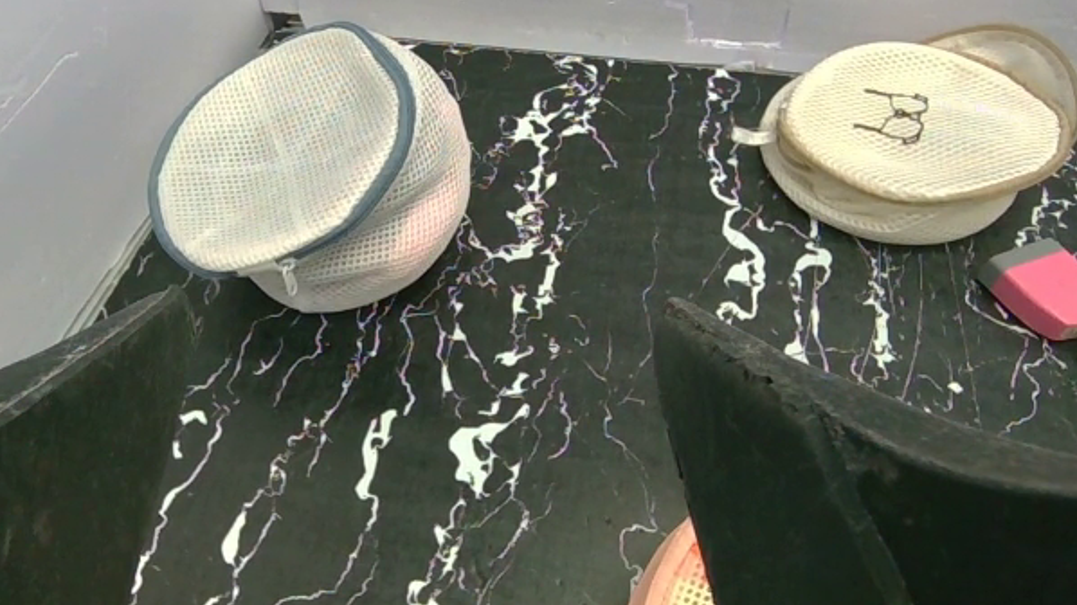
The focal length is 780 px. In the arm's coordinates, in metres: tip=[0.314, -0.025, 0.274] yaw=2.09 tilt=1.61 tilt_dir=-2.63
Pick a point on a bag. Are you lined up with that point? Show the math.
Bag: pixel (667, 598)
Going straight down, the gripper lands: below the picture
Offset right in the picture ≈ 0.080 m
Offset up in the picture ≈ 0.014 m
Picture right, in the arm's axes = (cos(yaw), sin(yaw)) = (cos(2.09), sin(2.09)) = (-0.496, 0.868)
Picture up, in the arm's axes = (-sin(yaw), cos(yaw)) = (-0.868, -0.496)
Move = offset right * picture right + offset up * picture up = 0.080 * (-0.496, 0.868) + 0.014 * (-0.868, -0.496) = (-0.052, 0.062) m
Goal = tip + move = (0.314, -0.025) + (-0.052, 0.062) = (0.262, 0.037) m
Length of the move = sqrt((-0.052)^2 + 0.062^2) = 0.081 m
Lined up (within 0.02 m)? 0.081 >= 0.02, so no
